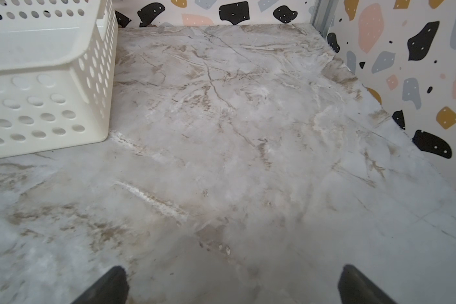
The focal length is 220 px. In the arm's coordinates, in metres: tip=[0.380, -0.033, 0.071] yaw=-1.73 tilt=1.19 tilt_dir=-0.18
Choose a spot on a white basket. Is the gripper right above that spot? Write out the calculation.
White basket: pixel (22, 31)
Going straight down, the gripper lands at: (229, 303)
Offset right in the picture ≈ -0.299 m
Offset up in the picture ≈ 0.298 m
Picture right, in the arm's axes = (cos(yaw), sin(yaw)) = (cos(-1.73), sin(-1.73)) = (-0.159, -0.987)
Picture up, in the arm's axes = (-sin(yaw), cos(yaw)) = (0.987, -0.159)
Move = offset right · picture right + offset up · picture up = -0.299 · (-0.159, -0.987) + 0.298 · (0.987, -0.159) = (0.342, 0.248) m
Goal = tip + move = (0.380, -0.033) + (0.342, 0.248) = (0.722, 0.215) m
Distance to move = √(0.342² + 0.248²) = 0.422 m
Lined up (within 0.02 m)? 0.422 ≥ 0.02, so no
